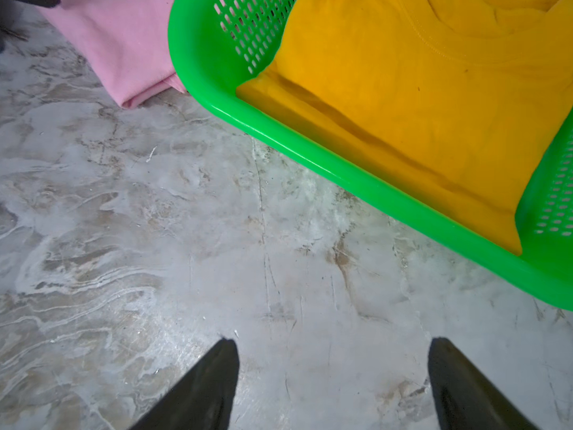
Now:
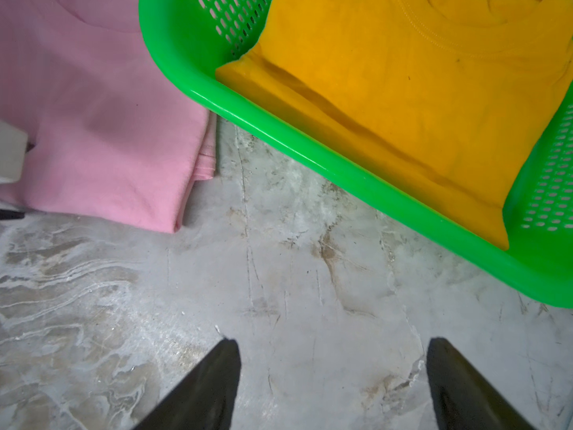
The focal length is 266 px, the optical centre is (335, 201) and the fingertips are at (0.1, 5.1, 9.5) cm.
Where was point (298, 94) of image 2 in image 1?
[313, 108]
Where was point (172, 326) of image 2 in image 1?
[194, 330]
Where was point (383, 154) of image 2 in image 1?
[394, 163]
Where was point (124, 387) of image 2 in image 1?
[149, 389]
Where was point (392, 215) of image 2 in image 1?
[405, 221]
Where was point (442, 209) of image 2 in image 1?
[454, 215]
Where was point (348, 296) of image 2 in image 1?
[362, 302]
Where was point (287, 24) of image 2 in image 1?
[302, 42]
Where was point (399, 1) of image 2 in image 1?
[408, 17]
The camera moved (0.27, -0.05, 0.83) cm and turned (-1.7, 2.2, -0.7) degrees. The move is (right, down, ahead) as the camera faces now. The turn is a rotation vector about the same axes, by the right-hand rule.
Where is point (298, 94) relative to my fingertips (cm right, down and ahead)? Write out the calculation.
In image 1: (313, 108)
Lens distortion: small
Without the rotation = (313, 108) rotated by (1.7, -2.2, 0.7) degrees = (304, 98)
Parallax in x = 304 - 298 = 6 px, too small to triangulate
Depth ~ 20.6 cm
Right of the camera ~ -2.8 cm
Down from the camera ~ -7.7 cm
Offset = (right, down, depth) - fingertips = (-2.8, -7.7, 20.6) - (0.1, 5.1, 9.5) = (-2.9, -12.8, 11.1) cm
Would the fingertips close on that exact spot? no
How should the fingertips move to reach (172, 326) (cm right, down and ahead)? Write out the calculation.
In image 1: (194, 330)
Lens distortion: small
Without the rotation = (194, 330) rotated by (1.7, -2.2, 0.7) degrees = (181, 321)
Parallax in x = 181 - 172 = 9 px, too small to triangulate
Depth ~ 23.8 cm
Right of the camera ~ -14.6 cm
Down from the camera ~ 10.4 cm
Offset = (right, down, depth) - fingertips = (-14.6, 10.4, 23.8) - (0.1, 5.1, 9.5) = (-14.7, 5.3, 14.3) cm
Would the fingertips close on that exact spot? no
